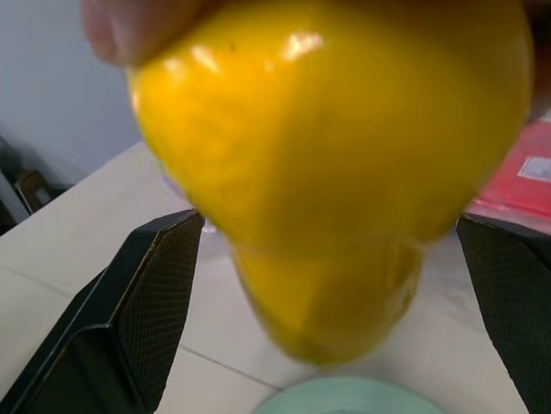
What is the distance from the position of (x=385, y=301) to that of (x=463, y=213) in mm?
35

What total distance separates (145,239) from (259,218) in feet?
0.086

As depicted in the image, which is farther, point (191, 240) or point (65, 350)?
point (191, 240)

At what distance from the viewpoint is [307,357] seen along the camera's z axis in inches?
3.68

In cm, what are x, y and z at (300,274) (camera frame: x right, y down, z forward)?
(0.5, 1.4, 7.5)

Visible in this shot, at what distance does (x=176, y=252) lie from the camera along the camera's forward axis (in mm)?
80

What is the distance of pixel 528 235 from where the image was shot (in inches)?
2.94

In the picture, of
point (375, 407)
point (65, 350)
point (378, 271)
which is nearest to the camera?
point (65, 350)

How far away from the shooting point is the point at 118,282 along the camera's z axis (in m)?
0.064

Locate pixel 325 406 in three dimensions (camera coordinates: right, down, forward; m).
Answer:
(0.033, 0.134, 0.242)

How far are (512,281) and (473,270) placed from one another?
0.048 ft

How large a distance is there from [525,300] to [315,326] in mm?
44

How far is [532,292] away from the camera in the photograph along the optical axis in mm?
70

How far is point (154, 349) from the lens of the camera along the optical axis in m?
0.068

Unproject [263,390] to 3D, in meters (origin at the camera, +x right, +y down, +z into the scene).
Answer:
(-0.009, 0.136, 0.267)

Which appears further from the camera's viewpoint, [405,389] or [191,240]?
[405,389]

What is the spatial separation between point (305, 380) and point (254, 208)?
9.35 inches

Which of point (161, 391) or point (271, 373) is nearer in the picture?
point (161, 391)

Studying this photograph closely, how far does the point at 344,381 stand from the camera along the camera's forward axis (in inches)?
9.84

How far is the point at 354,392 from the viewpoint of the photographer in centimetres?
24.4

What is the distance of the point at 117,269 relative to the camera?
0.066m

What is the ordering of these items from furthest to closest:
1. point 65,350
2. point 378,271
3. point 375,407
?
point 375,407, point 378,271, point 65,350

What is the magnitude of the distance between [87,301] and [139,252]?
0.013m
